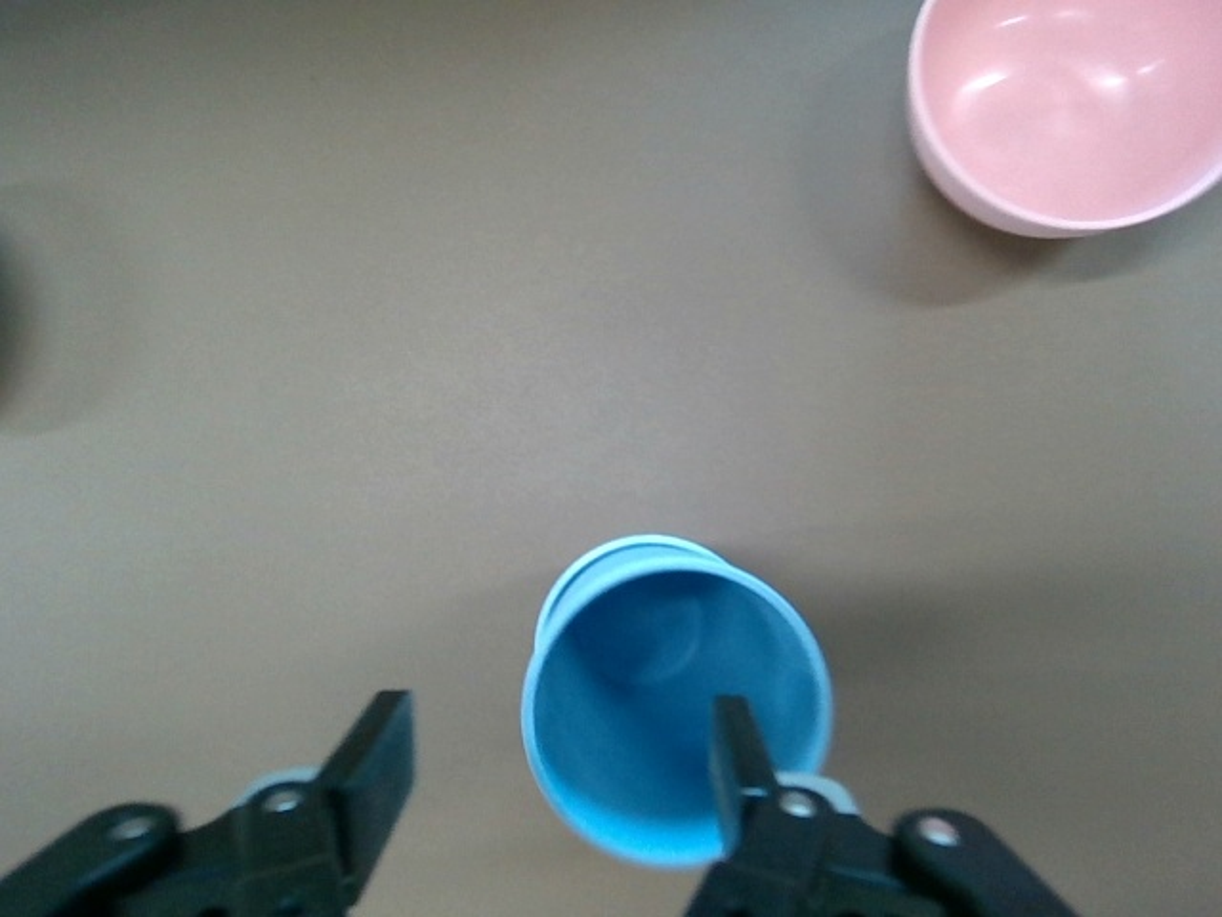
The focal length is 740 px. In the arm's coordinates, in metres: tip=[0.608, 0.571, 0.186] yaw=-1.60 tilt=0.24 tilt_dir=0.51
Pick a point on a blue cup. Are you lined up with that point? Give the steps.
Blue cup: pixel (655, 629)
Going straight down, the gripper lands at: (638, 625)
Offset right in the picture ≈ 0.008 m
Offset up in the picture ≈ -0.002 m
Picture right, in the arm's axes = (cos(yaw), sin(yaw)) = (cos(-1.60), sin(-1.60)) = (-0.029, -1.000)
Picture up, in the arm's axes = (-sin(yaw), cos(yaw)) = (1.000, -0.029)
Move = offset right × picture right + offset up × picture up = 0.008 × (-0.029, -1.000) + (-0.002) × (1.000, -0.029) = (-0.002, -0.008) m
New position = tip + move = (0.608, 0.571) + (-0.002, -0.008) = (0.606, 0.563) m
Distance to move = √((-0.002)² + (-0.008)²) = 0.008 m
Lined up (within 0.02 m)? 0.008 < 0.02, so yes
